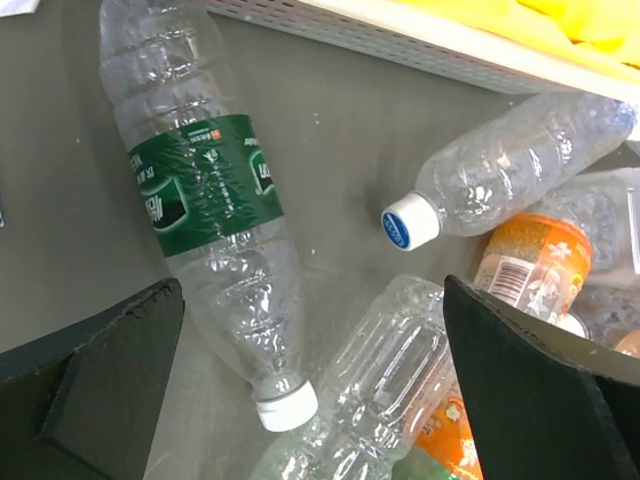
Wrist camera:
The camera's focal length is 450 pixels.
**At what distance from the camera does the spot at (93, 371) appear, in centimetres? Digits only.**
9.0

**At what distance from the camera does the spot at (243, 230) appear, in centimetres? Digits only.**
20.7

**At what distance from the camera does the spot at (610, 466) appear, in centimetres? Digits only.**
6.7

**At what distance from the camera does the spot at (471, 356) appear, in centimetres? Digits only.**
12.4

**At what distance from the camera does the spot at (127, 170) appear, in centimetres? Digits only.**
24.3

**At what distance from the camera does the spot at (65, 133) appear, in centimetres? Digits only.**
23.2

